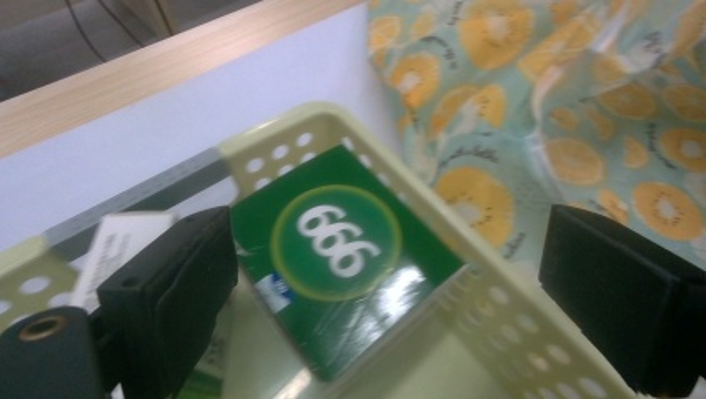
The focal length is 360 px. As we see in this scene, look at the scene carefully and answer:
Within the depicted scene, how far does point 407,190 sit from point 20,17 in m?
1.398

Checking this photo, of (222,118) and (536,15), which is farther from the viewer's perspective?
(222,118)

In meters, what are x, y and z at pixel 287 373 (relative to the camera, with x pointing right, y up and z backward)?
(-0.037, -0.096, -0.199)

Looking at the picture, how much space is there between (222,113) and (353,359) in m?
0.240

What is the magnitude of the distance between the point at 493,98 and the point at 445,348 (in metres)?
0.140

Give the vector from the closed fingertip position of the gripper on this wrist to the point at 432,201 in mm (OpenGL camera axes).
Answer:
(26, 6, -48)

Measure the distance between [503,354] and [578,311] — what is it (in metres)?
0.106

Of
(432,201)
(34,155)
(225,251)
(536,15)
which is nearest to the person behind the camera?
(225,251)

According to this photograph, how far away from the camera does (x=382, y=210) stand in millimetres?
163

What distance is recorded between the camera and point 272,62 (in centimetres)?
33.2

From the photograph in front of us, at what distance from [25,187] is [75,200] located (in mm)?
40

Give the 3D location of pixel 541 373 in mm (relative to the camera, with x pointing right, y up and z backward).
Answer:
(82, -76, -156)

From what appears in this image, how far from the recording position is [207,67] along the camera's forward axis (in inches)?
14.02

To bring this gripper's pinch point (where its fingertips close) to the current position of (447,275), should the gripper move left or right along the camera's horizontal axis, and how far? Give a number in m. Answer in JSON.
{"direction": "right", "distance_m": 0.029}

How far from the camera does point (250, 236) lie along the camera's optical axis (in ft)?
0.509

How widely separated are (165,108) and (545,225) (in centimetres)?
29.4

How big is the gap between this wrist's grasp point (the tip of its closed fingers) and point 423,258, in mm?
46

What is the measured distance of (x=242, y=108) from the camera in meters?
0.303

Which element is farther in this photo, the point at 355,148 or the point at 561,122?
the point at 561,122

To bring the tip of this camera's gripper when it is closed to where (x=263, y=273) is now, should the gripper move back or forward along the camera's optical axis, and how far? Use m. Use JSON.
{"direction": "forward", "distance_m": 0.033}

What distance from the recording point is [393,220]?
0.160 m

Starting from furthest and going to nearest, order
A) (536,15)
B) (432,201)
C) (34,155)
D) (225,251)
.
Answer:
(34,155), (536,15), (432,201), (225,251)

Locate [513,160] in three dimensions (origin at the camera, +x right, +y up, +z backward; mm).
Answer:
(81, 20, -183)

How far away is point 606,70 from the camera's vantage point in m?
0.168

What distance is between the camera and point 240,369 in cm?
19.9

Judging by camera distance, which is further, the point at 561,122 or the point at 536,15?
the point at 561,122

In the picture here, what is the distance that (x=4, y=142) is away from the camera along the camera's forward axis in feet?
1.002
